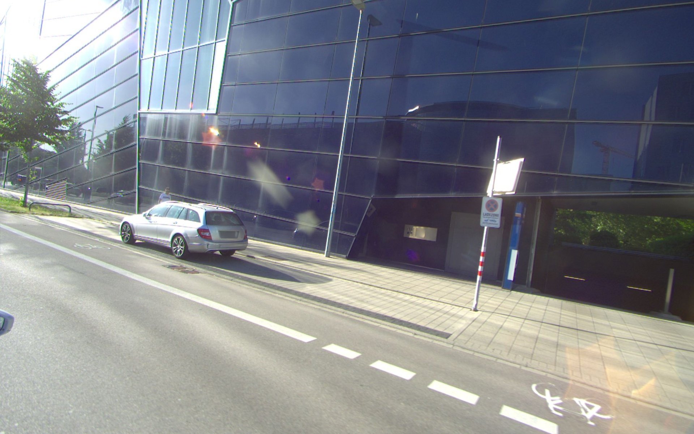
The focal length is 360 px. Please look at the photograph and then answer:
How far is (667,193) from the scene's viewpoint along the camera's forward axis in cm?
827

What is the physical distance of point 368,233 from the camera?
14264 millimetres

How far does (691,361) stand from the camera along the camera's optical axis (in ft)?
18.6

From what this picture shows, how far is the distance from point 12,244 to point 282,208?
8.23m

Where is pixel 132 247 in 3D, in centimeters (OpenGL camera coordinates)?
(-625, -56, -1031)

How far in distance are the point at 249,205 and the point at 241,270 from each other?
711 centimetres

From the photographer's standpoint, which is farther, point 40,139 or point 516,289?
point 40,139

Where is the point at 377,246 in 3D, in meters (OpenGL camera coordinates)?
(1.16, -0.77, -14.37)

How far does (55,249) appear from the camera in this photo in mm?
8152

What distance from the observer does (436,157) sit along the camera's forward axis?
11.2 meters

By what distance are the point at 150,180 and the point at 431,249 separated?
15736mm

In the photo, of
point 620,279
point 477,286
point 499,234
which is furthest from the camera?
point 620,279

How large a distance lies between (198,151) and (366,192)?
974 centimetres

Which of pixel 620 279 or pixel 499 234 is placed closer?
pixel 499 234

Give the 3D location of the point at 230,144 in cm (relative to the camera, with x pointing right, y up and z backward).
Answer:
(-543, 362, -1634)

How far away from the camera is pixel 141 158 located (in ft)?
66.5

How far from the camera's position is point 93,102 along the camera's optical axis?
23795mm

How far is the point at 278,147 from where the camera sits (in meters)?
14.8

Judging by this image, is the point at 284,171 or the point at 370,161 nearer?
the point at 370,161

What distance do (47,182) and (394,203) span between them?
92.2ft

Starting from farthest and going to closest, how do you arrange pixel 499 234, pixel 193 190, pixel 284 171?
pixel 193 190
pixel 284 171
pixel 499 234

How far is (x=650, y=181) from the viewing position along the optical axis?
27.7 feet

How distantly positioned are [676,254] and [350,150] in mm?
23077
